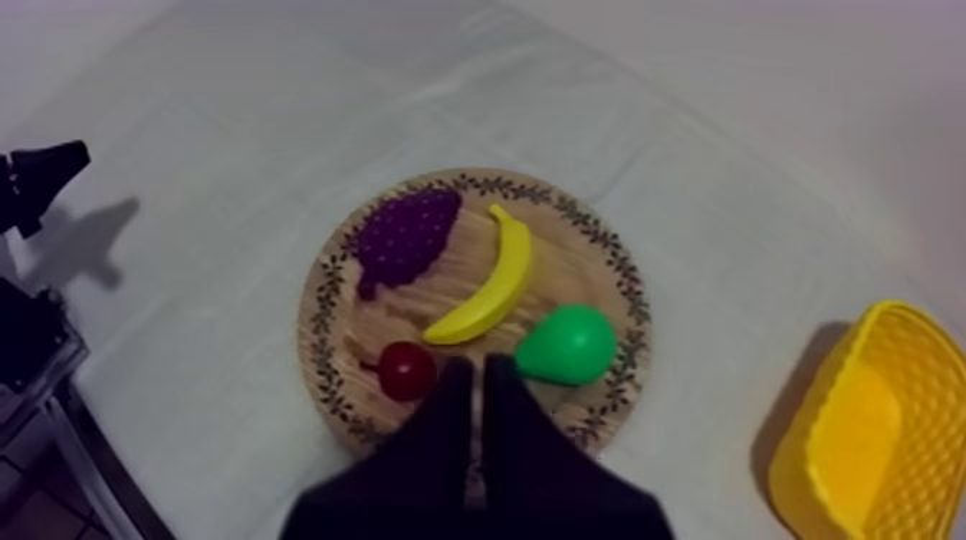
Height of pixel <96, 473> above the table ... 0 millimetres
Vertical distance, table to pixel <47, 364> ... 24 millimetres
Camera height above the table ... 456 millimetres
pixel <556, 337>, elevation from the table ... 53 millimetres
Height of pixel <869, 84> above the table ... 154 millimetres
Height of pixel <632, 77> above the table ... 0 millimetres
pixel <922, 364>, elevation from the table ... 57 millimetres
